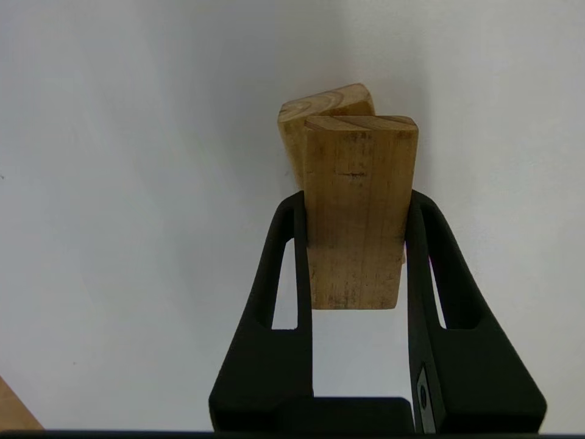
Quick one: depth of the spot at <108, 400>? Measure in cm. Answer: That's 25.0 cm.
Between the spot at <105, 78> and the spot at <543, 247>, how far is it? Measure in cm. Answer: Close to 23.3 cm.
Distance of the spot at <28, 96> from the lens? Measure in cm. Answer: About 18.0 cm from the camera.
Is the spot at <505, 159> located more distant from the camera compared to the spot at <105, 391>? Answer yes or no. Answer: no
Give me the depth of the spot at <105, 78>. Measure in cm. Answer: Its depth is about 17.6 cm.
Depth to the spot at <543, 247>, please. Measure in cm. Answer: Its depth is about 20.6 cm.
